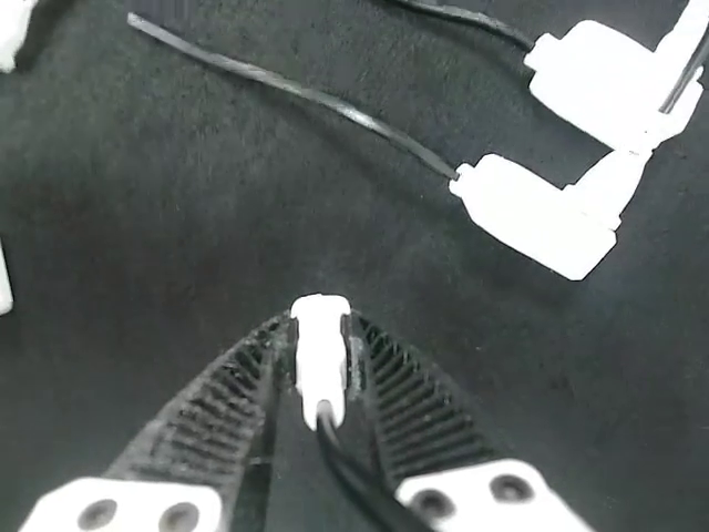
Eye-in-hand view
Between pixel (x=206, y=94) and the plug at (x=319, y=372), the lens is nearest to the plug at (x=319, y=372).
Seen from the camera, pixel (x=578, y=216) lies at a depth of eighteen centimetres.
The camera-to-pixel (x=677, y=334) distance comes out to twenty centimetres.
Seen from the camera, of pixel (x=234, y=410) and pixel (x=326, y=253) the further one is pixel (x=326, y=253).
